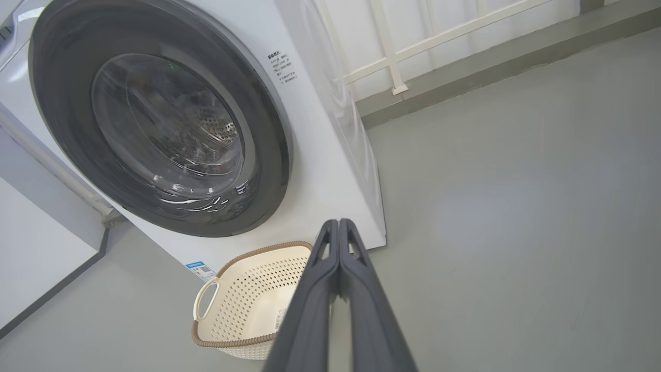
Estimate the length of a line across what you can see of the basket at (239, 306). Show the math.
True size ≈ 23.4 cm
Endpoints: (222, 350), (265, 247)
Apparent size = √((265 - 222)² + (350 - 247)²) = 112 px
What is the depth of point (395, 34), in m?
1.080
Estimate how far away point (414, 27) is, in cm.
106.1
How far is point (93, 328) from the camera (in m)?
0.930
